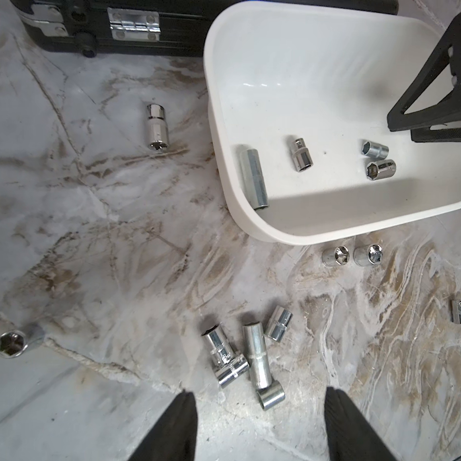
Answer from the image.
If horizontal pixel positions are counted from the image's left edge, is the short chrome socket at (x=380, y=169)'s value smaller or larger than the gripper's?
Answer: Larger.
Is the claim 'the short chrome socket is not on the right side of the photo' correct?
Answer: No.
